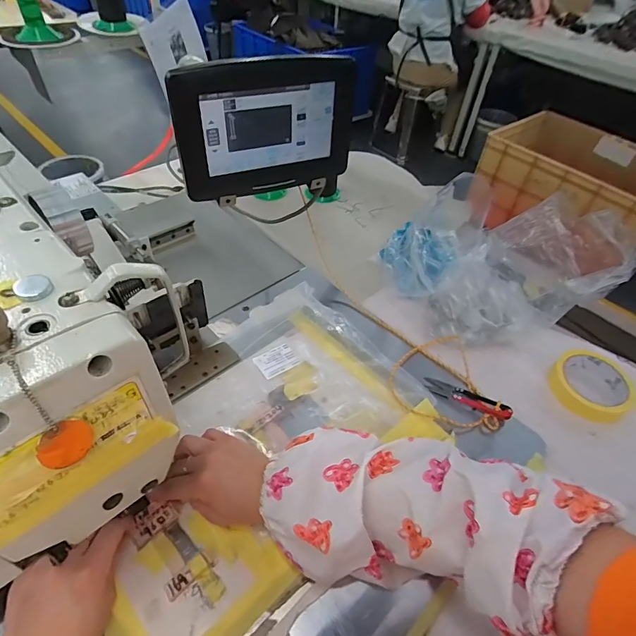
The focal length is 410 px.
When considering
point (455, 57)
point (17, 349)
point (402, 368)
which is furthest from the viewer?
point (455, 57)

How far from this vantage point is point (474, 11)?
2162mm

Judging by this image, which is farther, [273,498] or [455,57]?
[455,57]

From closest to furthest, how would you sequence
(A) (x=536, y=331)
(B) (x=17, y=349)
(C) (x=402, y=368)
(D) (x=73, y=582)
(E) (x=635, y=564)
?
(B) (x=17, y=349)
(E) (x=635, y=564)
(D) (x=73, y=582)
(C) (x=402, y=368)
(A) (x=536, y=331)

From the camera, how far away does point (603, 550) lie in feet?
0.84

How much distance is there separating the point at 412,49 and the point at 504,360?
2.43 metres

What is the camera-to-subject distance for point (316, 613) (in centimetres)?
34.6

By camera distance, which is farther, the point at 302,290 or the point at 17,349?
the point at 302,290

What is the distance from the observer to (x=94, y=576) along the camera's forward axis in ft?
1.03

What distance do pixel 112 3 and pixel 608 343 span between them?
3.342 feet

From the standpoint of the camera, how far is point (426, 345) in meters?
0.57

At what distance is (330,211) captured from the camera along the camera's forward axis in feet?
2.60

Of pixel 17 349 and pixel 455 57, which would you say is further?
pixel 455 57

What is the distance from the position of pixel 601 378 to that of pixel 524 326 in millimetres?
117

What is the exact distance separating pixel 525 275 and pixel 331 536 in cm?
52.0

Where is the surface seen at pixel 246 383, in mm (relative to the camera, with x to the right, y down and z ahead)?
(-86, 79, 498)

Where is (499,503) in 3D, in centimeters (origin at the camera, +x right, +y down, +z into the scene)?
(12.4, 12.7, 28.2)

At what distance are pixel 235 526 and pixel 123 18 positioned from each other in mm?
896

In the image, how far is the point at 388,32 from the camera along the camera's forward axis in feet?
7.96

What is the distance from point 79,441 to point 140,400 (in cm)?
3.5

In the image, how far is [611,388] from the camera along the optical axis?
21.36 inches

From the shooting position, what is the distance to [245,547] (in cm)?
37.1

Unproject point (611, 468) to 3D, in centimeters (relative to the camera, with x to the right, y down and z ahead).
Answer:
(33.6, 17.2, 47.3)
